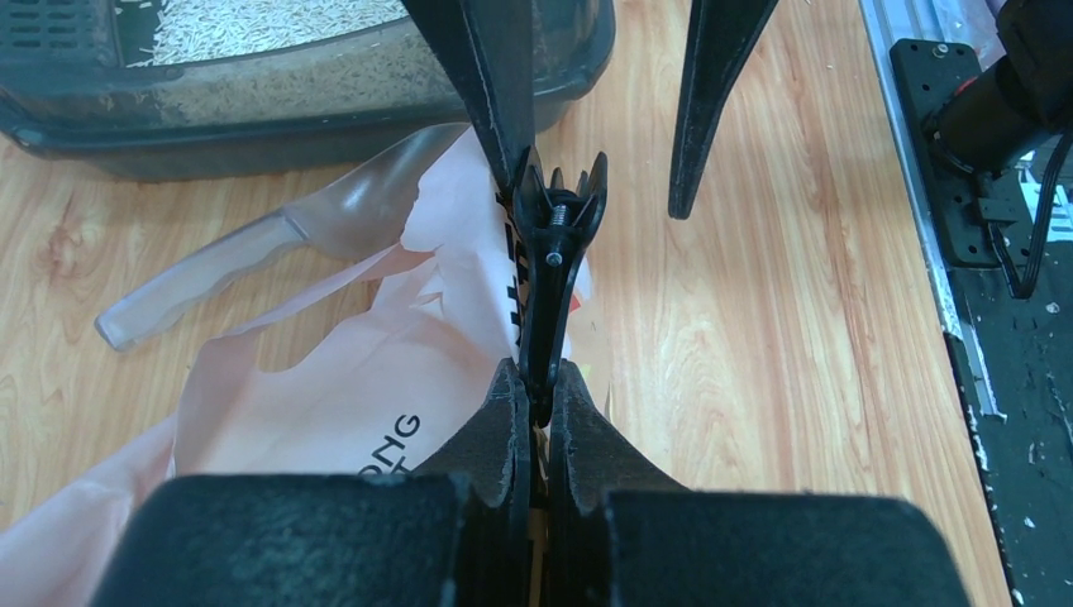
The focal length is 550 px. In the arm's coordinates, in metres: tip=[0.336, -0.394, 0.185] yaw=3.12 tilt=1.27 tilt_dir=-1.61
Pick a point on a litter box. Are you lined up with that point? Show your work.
Litter box: pixel (303, 106)
Going straight down, the gripper lands at: (541, 372)
Gap right in the picture ≈ -0.122 m
Gap up in the picture ≈ 0.164 m
Picture right, in the arm's axes = (cos(yaw), sin(yaw)) = (cos(3.12), sin(3.12)) = (-1.000, 0.022)
Picture up, in the arm's axes = (-sin(yaw), cos(yaw)) = (-0.022, -1.000)
Move = gap right × picture right + gap up × picture up = -0.122 × (-1.000, 0.022) + 0.164 × (-0.022, -1.000) = (0.118, -0.167) m
New position = tip + move = (0.336, -0.394) + (0.118, -0.167) = (0.454, -0.561) m
Length of the move = √(0.118² + (-0.167)²) = 0.204 m
Lined up (within 0.02 m)? 0.204 ≥ 0.02, so no
